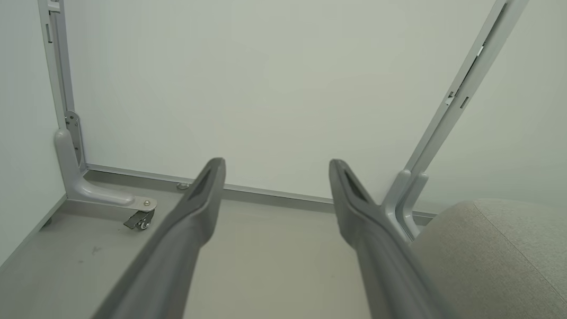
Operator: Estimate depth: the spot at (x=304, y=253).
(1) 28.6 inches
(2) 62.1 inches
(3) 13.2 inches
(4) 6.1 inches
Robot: 1
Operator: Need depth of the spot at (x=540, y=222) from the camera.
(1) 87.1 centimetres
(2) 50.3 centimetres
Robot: 2
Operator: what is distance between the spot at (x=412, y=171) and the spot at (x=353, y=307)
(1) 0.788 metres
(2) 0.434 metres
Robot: 2
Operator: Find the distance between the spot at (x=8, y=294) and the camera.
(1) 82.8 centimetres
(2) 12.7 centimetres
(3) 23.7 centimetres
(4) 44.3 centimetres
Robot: 4
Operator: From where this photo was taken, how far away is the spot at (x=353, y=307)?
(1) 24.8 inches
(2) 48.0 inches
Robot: 1
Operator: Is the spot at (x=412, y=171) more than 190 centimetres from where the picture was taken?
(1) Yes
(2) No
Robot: 2
